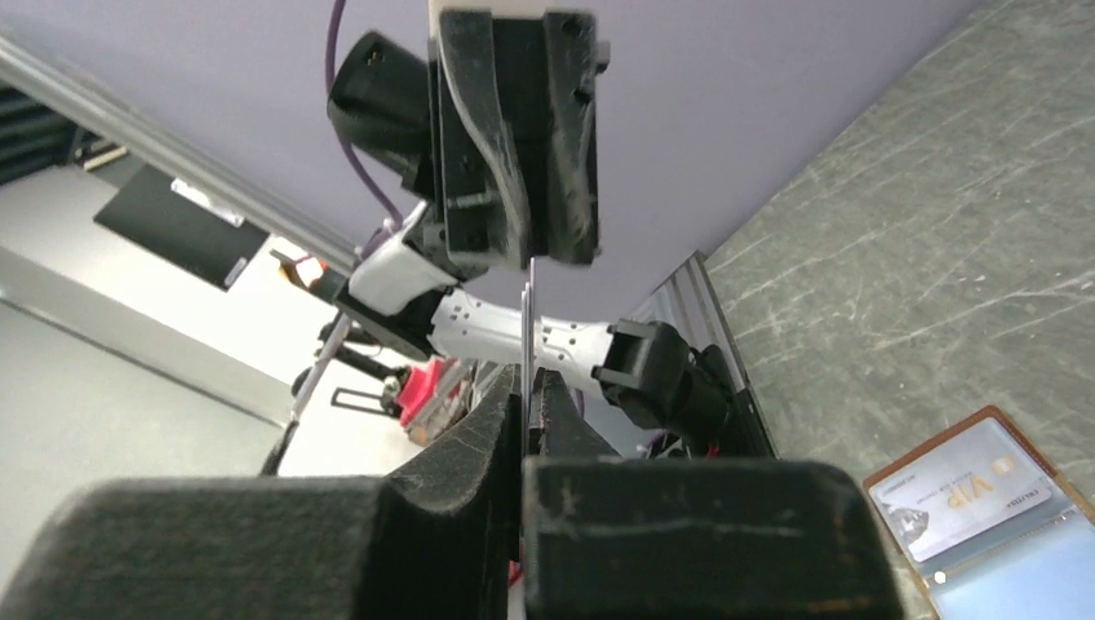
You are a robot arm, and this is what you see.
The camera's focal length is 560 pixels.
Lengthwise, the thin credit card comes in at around 9 cm.
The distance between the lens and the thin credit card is 35 cm.
